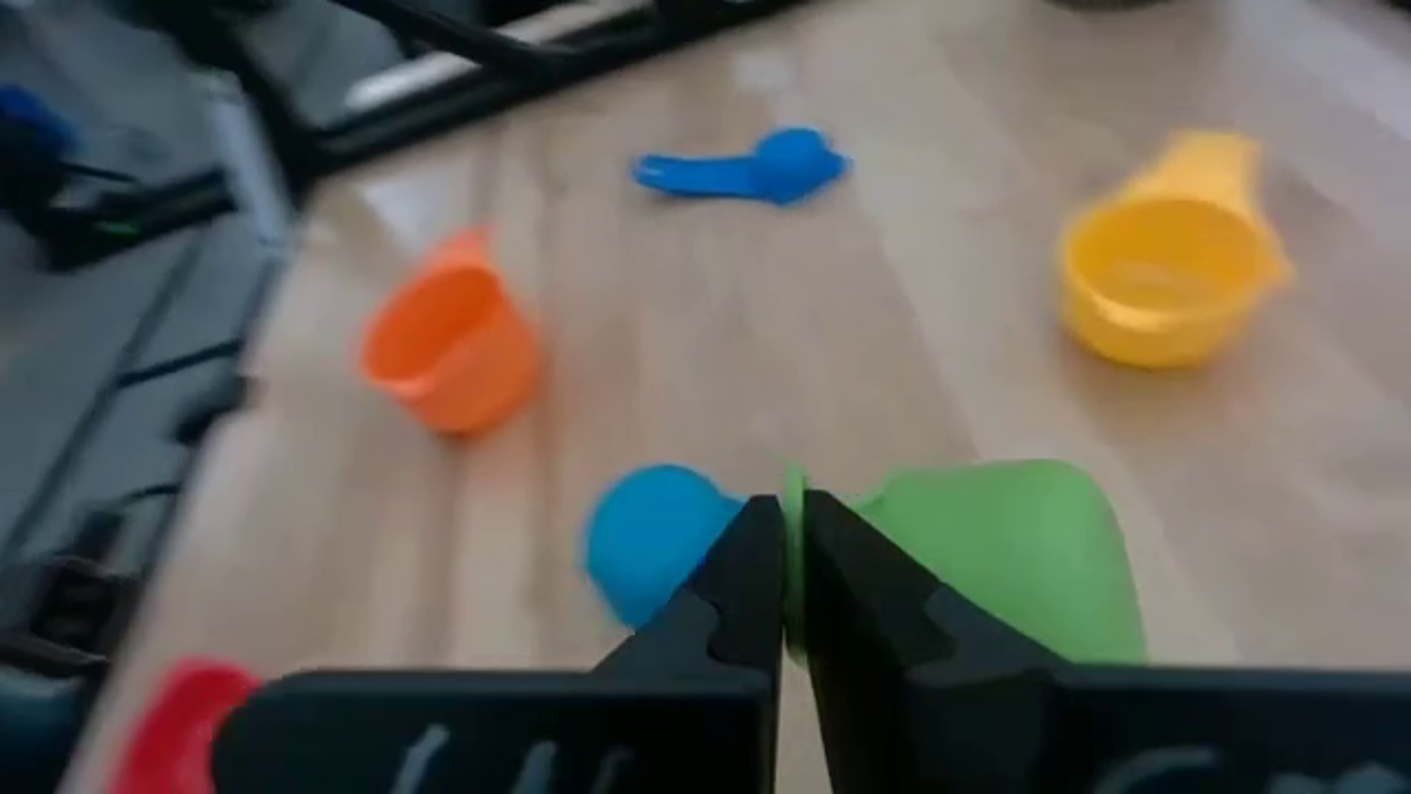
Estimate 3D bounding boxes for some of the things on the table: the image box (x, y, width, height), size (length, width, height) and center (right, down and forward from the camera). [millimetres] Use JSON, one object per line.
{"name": "yellow measuring cup", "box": [1063, 132, 229, 236], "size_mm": [114, 71, 38], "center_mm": [189, -59, 294]}

